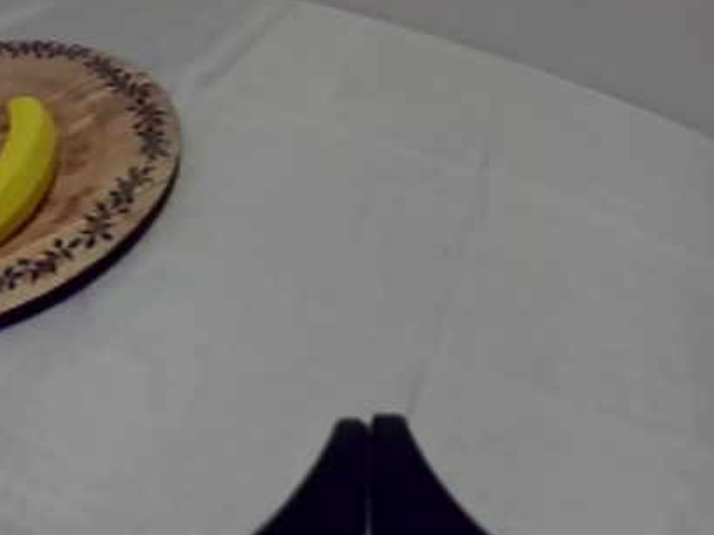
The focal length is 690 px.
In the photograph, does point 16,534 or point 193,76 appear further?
point 193,76

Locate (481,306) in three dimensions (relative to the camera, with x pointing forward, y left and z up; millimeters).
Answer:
(376, -69, -21)

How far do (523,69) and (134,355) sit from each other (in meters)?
0.446

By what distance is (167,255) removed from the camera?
14.27 inches

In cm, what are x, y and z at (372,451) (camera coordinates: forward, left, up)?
(9.2, -0.2, -2.5)

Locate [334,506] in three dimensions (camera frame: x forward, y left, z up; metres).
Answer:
(0.078, 0.003, -0.028)

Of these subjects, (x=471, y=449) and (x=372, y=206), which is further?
(x=372, y=206)

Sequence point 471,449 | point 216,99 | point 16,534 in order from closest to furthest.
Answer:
point 16,534 → point 471,449 → point 216,99

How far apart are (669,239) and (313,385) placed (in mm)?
293

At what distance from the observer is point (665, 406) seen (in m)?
0.345

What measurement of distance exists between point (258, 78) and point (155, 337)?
0.852 feet

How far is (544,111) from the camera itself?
549mm

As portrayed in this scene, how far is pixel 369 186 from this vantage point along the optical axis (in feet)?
1.423

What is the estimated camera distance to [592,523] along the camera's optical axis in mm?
288

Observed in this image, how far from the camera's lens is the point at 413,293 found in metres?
0.373

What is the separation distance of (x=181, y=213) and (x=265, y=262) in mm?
62

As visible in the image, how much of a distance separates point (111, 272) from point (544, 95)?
40.0 centimetres

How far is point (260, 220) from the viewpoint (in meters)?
0.394

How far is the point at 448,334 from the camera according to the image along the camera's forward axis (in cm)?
35.7

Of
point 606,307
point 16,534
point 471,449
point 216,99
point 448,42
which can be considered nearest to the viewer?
point 16,534

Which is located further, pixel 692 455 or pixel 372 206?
pixel 372 206

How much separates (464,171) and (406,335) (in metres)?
0.162

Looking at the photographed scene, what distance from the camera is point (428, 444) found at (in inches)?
12.06
